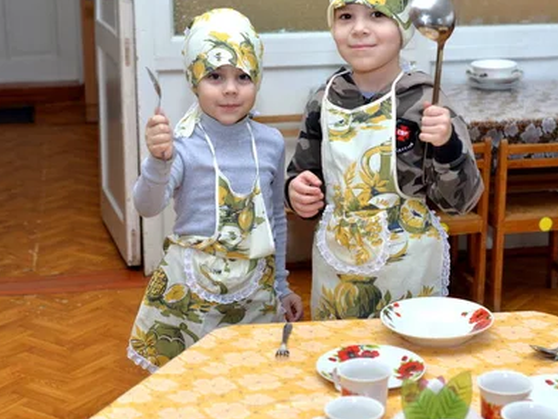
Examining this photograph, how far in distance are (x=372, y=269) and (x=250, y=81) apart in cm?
48

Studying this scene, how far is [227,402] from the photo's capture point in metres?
1.69

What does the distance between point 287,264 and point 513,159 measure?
1020mm

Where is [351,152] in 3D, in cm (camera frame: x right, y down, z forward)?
(15, -12, 228)

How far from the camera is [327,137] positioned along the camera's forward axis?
2326 millimetres

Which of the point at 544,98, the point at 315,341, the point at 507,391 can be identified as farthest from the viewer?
the point at 544,98

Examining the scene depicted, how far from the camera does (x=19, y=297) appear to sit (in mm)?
3980

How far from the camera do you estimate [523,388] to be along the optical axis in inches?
61.8

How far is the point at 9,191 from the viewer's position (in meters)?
5.34

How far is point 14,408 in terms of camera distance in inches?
123

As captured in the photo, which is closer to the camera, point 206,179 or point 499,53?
point 206,179

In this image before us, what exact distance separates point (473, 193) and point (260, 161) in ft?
1.68

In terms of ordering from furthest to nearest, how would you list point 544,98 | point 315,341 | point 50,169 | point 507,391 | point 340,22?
1. point 50,169
2. point 544,98
3. point 340,22
4. point 315,341
5. point 507,391

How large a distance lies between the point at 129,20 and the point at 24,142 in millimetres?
2565

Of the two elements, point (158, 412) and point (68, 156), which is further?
point (68, 156)

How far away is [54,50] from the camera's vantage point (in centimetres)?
730

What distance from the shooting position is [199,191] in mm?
2379

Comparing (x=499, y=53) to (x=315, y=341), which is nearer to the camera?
(x=315, y=341)

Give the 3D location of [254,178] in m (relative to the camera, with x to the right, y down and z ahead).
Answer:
(-0.05, -0.07, 2.41)

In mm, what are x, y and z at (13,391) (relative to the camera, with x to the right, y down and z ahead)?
(-772, 528, 3243)

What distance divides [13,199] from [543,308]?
256 centimetres

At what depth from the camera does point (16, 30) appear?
23.7 feet

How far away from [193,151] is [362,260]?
0.43 m
